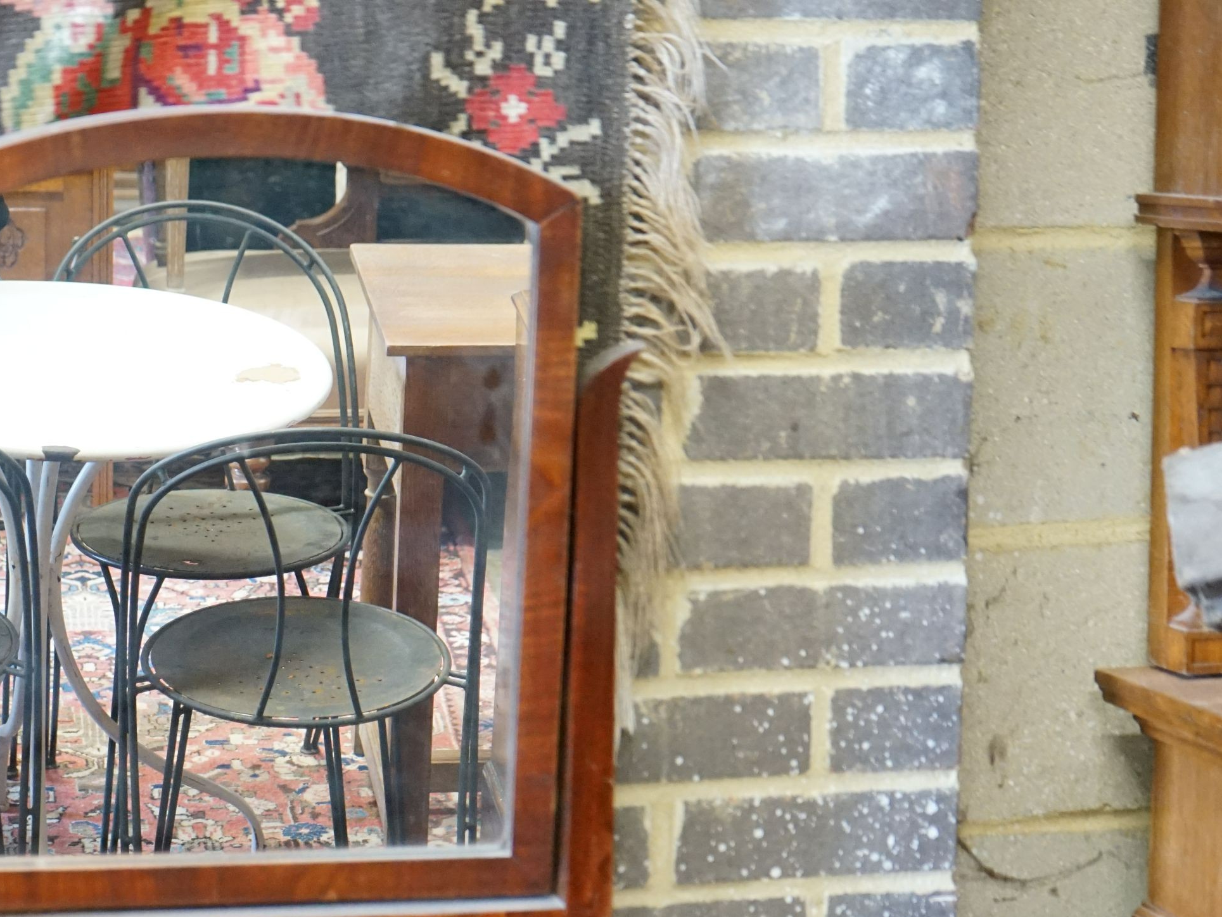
depth of the mahogany mirror frame near (225, 897)
Report lengths in metres. 2.11
I'd like the distance from the camera to the bevelled mirror glass near (229, 518). Report lengths in metres. 2.05
